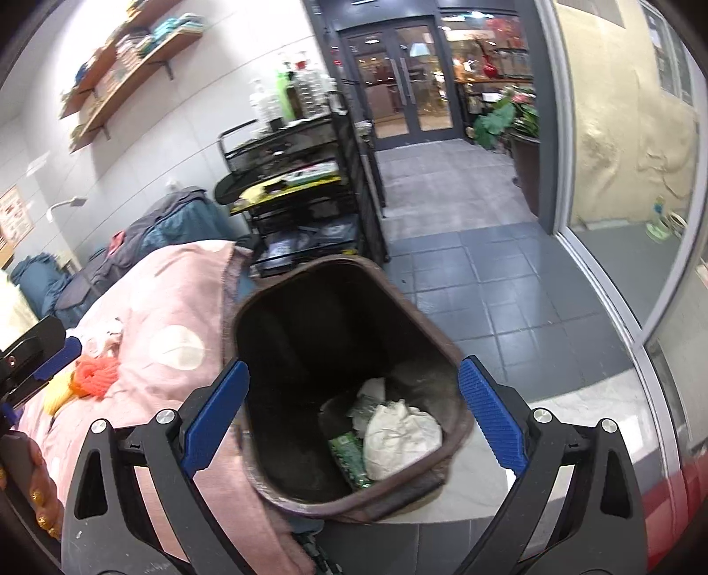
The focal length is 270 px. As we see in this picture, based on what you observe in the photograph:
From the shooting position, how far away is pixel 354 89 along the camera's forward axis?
3.260 metres

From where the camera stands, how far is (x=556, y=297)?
36.69 inches

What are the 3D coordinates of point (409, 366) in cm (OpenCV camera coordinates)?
(7.4, 11.0, 36.2)

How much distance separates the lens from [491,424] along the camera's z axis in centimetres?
7.7

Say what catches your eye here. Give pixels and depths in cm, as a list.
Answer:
- green wrapper (350, 451): 38.7 cm
- grey tiled floor (465, 248): 137.2 cm

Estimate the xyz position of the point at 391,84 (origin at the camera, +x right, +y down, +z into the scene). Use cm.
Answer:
(53.4, -296.9, 316.4)

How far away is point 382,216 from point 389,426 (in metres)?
1.926

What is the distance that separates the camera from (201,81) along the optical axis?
0.849 meters

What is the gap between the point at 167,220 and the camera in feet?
2.971

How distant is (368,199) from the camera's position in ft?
3.246

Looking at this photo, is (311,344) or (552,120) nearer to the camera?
(311,344)

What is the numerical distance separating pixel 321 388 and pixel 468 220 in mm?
1650

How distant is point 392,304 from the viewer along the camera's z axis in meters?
0.300

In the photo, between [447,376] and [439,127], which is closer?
[447,376]

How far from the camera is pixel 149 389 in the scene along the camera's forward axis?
179 millimetres

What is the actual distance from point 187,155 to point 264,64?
0.628m

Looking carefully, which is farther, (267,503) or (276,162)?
(276,162)

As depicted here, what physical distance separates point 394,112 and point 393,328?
4.133m
